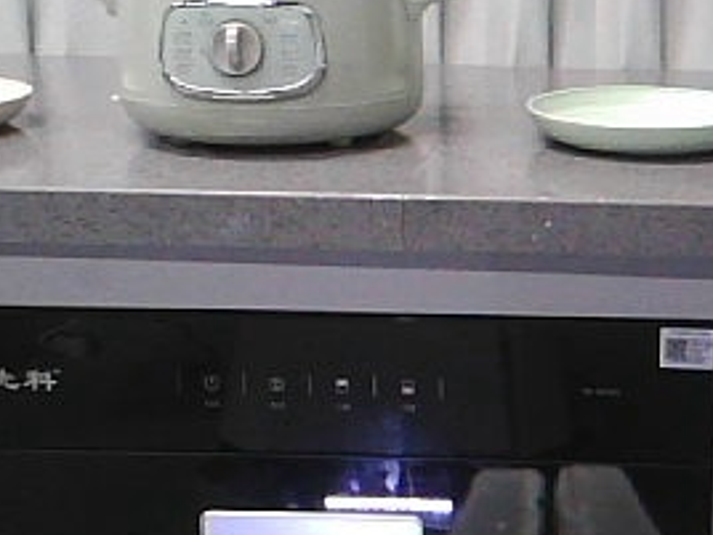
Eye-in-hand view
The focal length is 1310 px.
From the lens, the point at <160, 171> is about 0.99 m away.
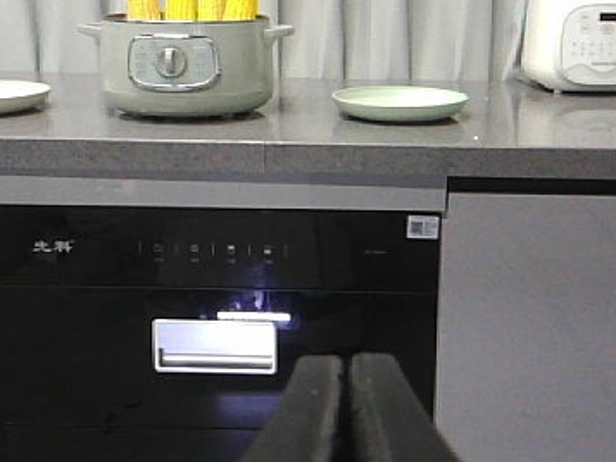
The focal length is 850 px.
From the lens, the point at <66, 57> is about 1.74 m away.
